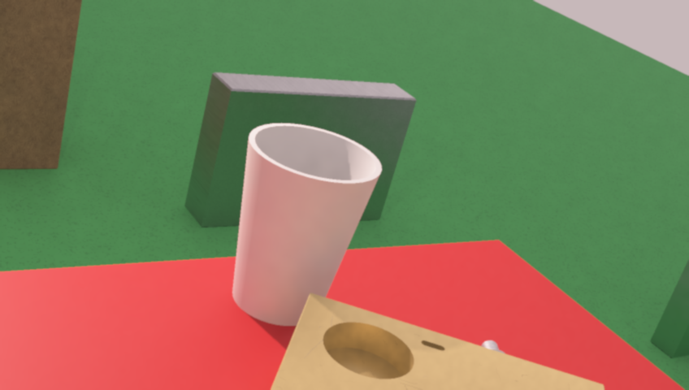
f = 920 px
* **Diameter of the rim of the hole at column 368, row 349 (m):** 0.041
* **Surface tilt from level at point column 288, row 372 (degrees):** 0
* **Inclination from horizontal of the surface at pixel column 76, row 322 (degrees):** 0
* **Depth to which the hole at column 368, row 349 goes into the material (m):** 0.014
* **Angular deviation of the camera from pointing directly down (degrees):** 67
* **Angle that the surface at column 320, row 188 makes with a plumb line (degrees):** 6
